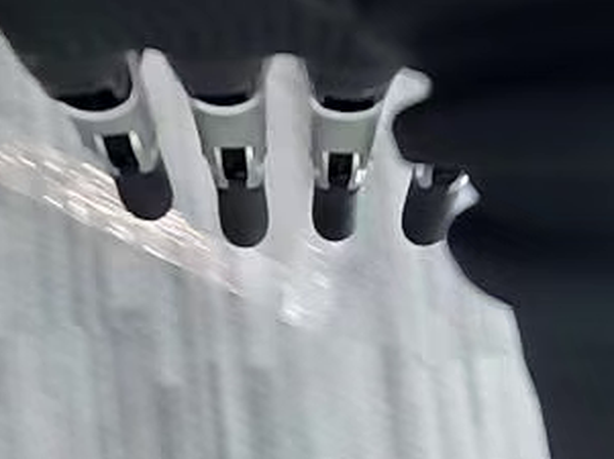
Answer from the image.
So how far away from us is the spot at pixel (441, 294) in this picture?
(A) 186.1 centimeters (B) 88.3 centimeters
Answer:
B
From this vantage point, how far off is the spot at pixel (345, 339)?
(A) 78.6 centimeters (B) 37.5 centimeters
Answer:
A
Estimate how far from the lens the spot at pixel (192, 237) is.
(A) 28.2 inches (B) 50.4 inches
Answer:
A
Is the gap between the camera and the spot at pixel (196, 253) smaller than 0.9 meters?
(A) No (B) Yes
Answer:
B
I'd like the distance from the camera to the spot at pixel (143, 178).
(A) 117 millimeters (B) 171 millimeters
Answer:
B
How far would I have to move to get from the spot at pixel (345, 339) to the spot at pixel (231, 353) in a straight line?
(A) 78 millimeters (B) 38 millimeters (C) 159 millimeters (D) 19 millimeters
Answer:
C
